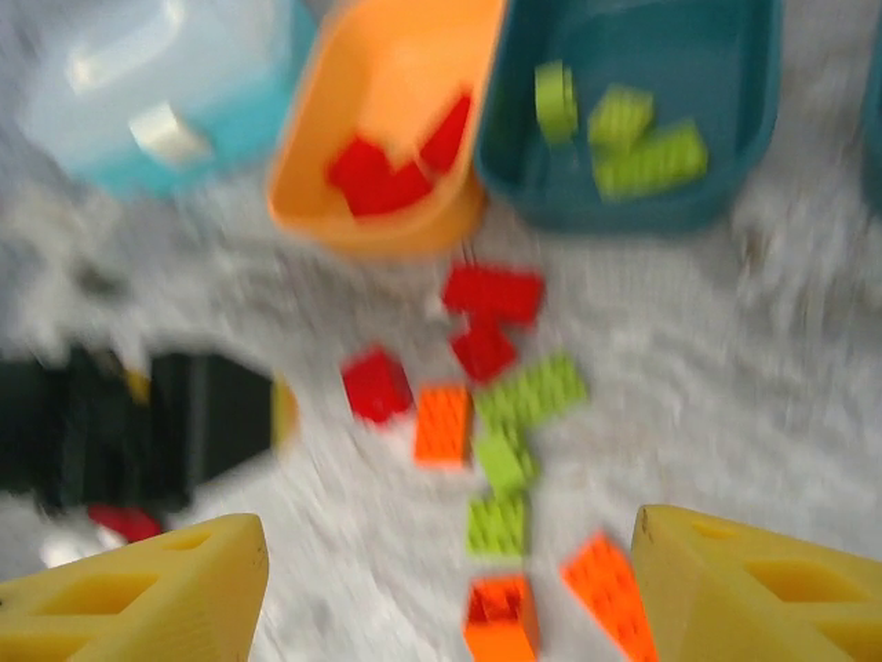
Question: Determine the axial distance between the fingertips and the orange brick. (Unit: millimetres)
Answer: 111 mm

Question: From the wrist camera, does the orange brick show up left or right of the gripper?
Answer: Right

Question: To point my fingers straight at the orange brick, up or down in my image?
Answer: Down

